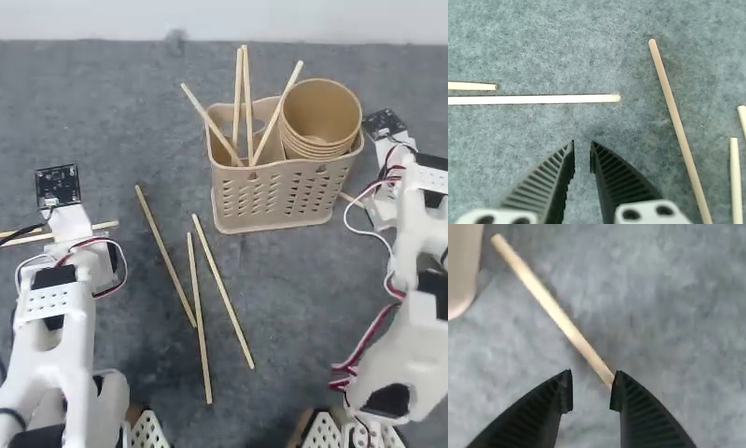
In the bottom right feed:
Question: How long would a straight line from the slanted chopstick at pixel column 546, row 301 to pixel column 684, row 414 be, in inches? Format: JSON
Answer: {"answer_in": 3.7}

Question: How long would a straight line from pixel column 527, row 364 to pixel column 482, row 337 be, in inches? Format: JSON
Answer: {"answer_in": 0.9}

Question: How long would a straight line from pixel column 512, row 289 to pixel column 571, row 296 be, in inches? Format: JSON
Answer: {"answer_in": 1.0}

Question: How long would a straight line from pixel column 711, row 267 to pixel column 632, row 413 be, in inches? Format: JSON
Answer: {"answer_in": 3.0}

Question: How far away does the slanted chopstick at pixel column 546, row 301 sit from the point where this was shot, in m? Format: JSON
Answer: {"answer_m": 0.119}

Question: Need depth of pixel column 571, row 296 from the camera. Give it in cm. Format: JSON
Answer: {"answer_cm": 12.1}

